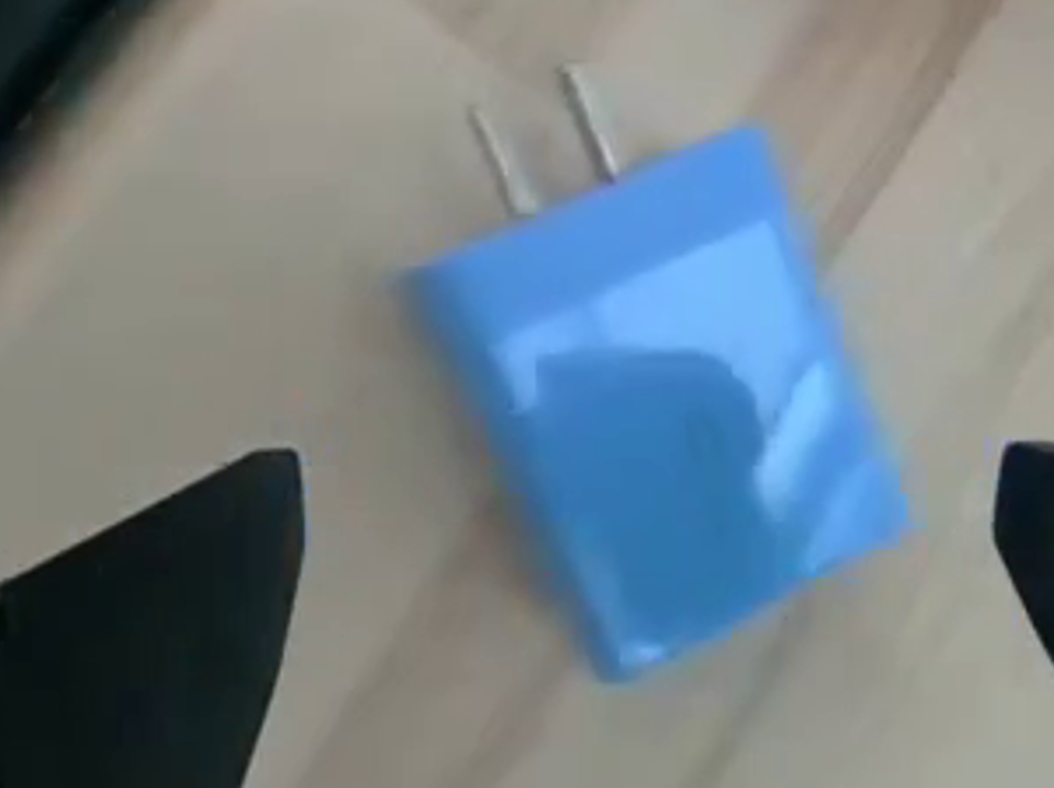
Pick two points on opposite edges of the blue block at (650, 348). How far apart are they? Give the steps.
Real span ≈ 5.8 cm
Opposite edges: (580, 197), (770, 603)
Span in the image = sqrt((770 - 580)^2 + (603 - 197)^2) = 448 px
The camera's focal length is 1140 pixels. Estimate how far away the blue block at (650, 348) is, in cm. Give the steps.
Distance = focal length * real span / span in the image = 1140 * 5.8 / 448 = 14.8 cm
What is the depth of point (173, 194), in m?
0.148
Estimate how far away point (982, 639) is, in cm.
17.6
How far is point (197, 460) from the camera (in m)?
0.149
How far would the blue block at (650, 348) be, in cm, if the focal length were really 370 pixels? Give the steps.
Distance = focal length * real span / span in the image = 370 * 5.8 / 448 = 4.8 cm
